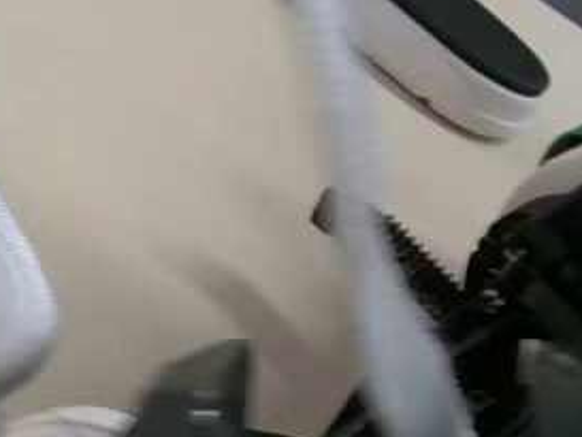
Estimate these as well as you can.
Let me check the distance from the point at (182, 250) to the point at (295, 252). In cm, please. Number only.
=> 3.6
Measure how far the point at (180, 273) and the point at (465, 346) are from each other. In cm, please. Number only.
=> 7.2
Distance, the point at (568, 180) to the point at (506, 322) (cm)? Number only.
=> 3.4
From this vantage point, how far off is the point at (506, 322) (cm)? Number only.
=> 16.4
